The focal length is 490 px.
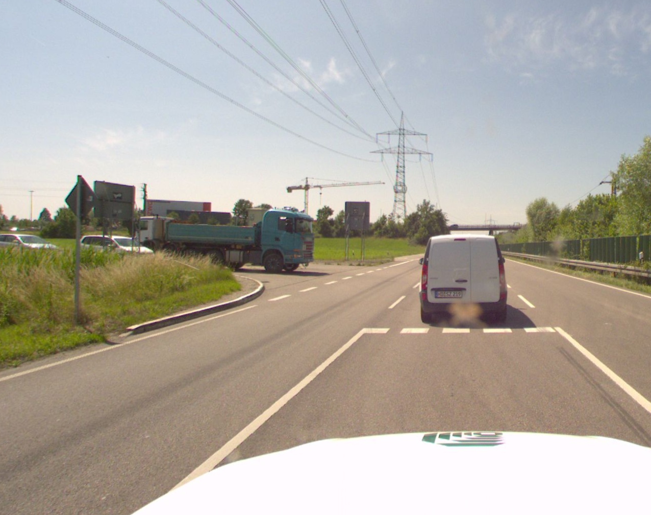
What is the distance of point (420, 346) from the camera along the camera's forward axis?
7411mm

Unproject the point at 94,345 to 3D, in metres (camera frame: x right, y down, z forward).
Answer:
(-3.50, 1.37, 9.19)

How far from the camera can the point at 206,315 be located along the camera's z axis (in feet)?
41.2

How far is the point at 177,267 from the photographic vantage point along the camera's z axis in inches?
700

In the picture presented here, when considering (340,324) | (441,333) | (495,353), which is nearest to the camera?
(495,353)

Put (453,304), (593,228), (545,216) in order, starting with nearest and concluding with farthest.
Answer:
(453,304)
(593,228)
(545,216)

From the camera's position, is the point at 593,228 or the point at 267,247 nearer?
the point at 267,247

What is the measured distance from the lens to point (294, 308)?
1318 cm

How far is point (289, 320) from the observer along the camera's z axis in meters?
11.1

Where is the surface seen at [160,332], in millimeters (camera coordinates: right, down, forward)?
(-2857, 1360, 10276)

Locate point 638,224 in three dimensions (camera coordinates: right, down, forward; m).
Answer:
(15.70, -1.63, 22.01)

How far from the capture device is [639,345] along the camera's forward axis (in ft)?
21.5

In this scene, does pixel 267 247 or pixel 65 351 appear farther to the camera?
pixel 267 247

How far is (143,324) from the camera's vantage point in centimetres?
1048

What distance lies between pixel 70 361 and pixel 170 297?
5.03 m

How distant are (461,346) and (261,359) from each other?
9.50 feet

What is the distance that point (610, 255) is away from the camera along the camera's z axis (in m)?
20.3

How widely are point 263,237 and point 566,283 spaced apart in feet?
52.8

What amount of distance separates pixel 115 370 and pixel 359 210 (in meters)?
39.7

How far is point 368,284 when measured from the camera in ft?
66.4

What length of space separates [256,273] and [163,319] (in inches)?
667

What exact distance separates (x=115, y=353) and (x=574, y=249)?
85.4ft
